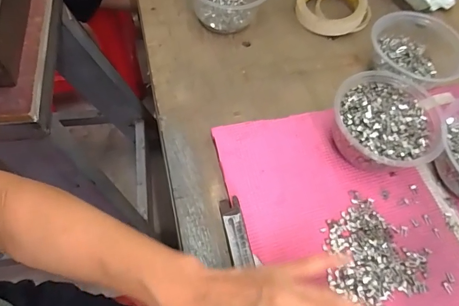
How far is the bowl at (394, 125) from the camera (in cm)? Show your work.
Edge pixels: (332, 123), (442, 123)
Real span ≈ 12.4 cm
Apparent span = 442 - 332 = 110 px
Focal length ≈ 360 px
Depth = focal length × real span / apparent span = 360 × 12.4 / 110 = 40.6 cm
